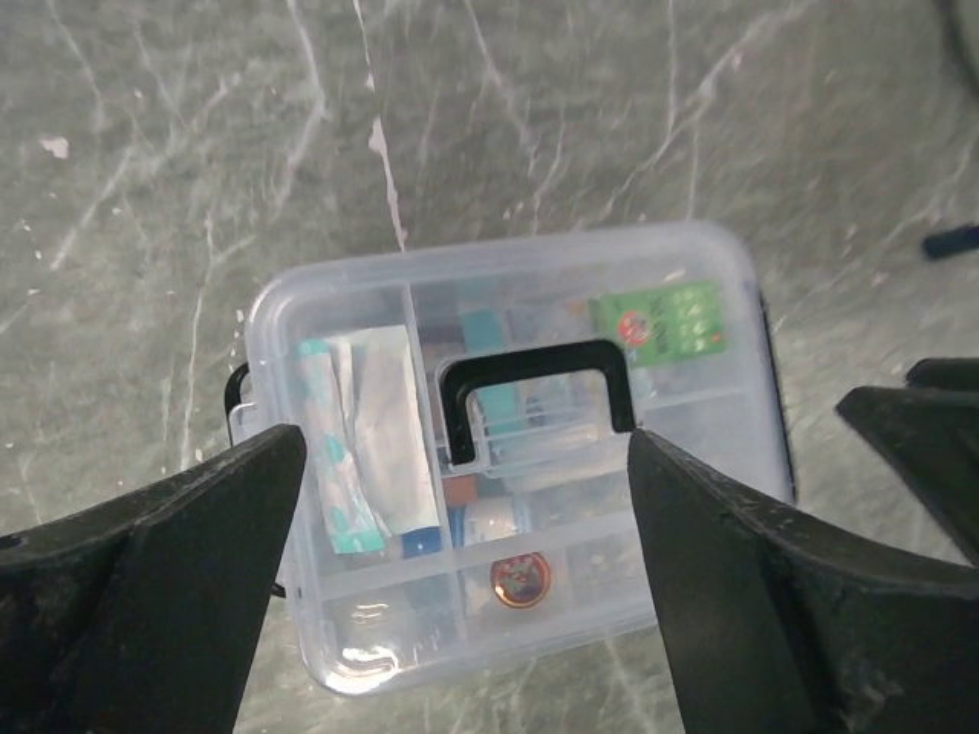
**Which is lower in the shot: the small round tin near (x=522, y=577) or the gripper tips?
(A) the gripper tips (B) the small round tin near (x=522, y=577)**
(B)

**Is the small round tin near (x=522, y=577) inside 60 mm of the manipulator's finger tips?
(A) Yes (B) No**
(B)

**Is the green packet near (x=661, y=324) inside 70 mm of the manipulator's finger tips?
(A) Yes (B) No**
(B)

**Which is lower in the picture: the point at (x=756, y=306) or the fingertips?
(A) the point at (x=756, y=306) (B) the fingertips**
(B)

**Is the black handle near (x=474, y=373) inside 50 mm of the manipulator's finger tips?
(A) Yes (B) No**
(B)

